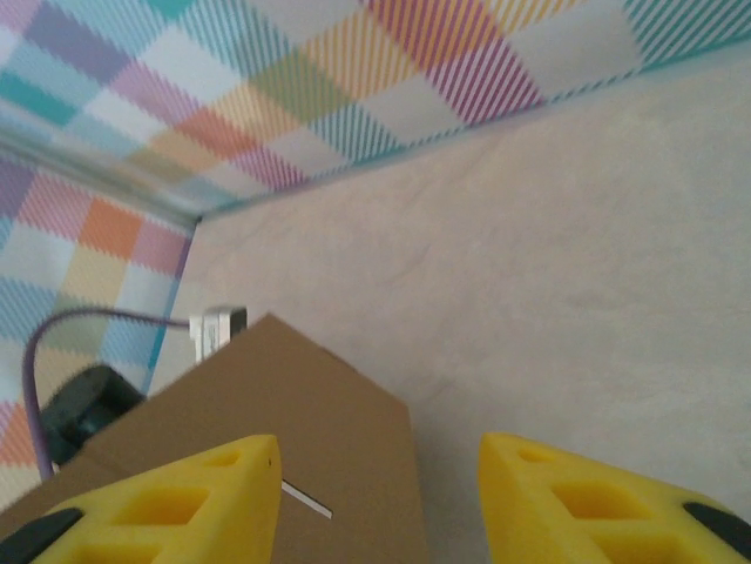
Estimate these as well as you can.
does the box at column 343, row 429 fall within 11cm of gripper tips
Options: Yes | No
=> No
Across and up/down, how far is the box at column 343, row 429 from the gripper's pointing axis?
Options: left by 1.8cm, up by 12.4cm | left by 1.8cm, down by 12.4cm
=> left by 1.8cm, down by 12.4cm
